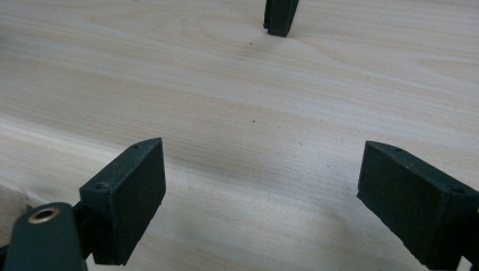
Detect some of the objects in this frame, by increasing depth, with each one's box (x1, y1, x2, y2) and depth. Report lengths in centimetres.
black plastic object: [5, 203, 87, 271], 5.8 cm
black plastic object: [358, 141, 479, 270], 7.2 cm

